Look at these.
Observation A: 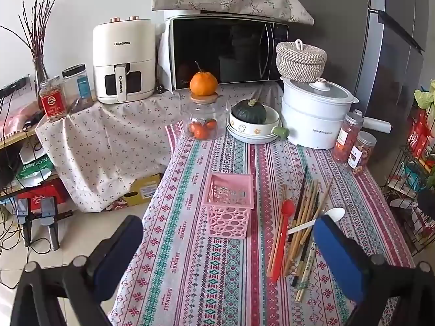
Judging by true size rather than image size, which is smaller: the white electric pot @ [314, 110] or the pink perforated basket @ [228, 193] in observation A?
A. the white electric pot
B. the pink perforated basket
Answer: B. the pink perforated basket
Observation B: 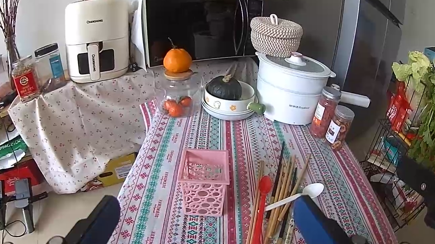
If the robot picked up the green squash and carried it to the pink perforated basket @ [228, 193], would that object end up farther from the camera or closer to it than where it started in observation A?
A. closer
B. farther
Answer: A. closer
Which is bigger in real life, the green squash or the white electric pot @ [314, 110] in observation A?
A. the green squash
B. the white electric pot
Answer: B. the white electric pot
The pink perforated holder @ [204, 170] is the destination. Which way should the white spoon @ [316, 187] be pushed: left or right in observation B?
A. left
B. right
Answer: A. left
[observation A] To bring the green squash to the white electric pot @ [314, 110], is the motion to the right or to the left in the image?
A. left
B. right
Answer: B. right
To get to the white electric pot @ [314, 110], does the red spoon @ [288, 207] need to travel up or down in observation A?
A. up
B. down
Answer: A. up
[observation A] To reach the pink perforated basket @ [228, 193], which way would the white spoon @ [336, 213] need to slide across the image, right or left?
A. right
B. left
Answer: B. left
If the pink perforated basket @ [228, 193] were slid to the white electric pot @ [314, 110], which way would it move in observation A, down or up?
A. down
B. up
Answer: B. up
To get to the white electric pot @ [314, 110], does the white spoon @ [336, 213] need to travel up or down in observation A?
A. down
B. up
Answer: B. up
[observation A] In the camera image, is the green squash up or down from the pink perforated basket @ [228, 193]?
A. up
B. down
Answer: A. up
